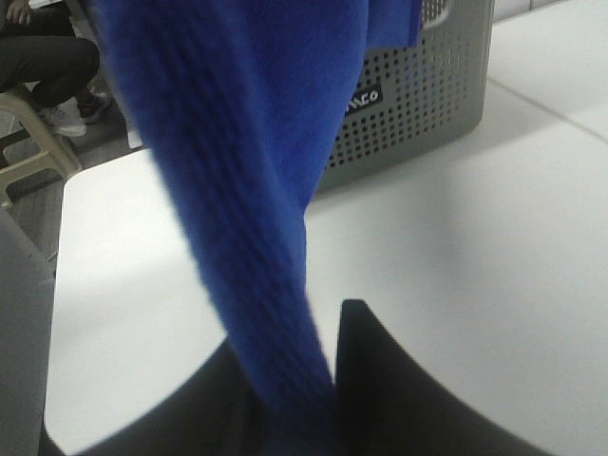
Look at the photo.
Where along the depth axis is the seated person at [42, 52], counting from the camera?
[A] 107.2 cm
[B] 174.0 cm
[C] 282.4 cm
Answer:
[B]
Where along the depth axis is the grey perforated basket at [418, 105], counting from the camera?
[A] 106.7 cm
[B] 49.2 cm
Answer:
[B]
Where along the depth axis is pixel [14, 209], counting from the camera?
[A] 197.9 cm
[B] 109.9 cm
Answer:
[A]
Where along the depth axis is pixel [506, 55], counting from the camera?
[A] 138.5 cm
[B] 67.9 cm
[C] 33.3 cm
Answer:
[B]
